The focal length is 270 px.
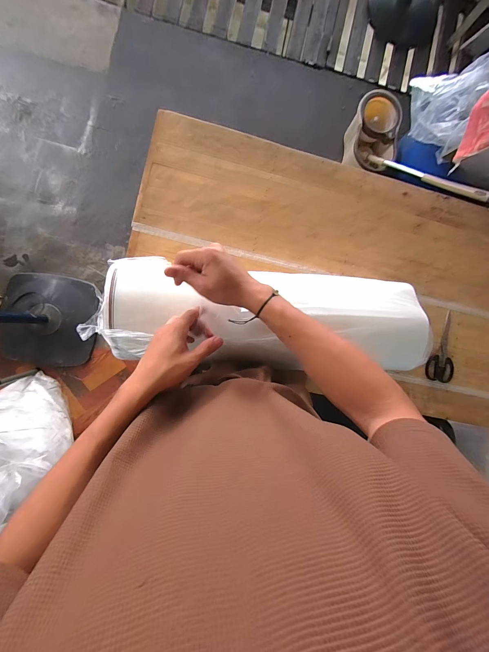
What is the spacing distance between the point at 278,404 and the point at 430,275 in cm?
59.7

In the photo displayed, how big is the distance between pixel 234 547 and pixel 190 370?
8.82 inches

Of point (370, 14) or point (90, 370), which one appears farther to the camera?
point (370, 14)

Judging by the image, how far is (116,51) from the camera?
1.37 meters

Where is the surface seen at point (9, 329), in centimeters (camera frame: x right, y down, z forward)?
(-113.5, 1.9, 131.5)

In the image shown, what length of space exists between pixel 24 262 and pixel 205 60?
1.40 m

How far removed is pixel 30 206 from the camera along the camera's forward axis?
132.2 cm

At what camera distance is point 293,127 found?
1404 mm

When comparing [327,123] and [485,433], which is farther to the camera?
[327,123]

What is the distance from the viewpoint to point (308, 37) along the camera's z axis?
4.890 ft

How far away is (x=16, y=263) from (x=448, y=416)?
5.935 feet

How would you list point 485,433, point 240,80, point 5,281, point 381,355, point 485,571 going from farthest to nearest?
point 240,80, point 5,281, point 485,433, point 381,355, point 485,571

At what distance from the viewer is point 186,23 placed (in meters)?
1.43

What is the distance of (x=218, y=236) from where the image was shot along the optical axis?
628mm

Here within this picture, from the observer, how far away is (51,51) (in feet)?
4.41

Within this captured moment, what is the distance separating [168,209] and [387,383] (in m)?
0.56

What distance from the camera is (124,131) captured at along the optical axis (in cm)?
136.0

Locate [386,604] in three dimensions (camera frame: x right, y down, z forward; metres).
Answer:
(0.077, 0.151, 0.148)

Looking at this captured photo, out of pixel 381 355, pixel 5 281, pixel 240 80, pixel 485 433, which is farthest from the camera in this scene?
pixel 240 80

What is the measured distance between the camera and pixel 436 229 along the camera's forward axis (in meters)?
0.69

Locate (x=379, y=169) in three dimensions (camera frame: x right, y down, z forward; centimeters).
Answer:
(66.9, -77.8, 134.9)

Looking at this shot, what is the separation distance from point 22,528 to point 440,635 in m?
0.36

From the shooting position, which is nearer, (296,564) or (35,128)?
(296,564)
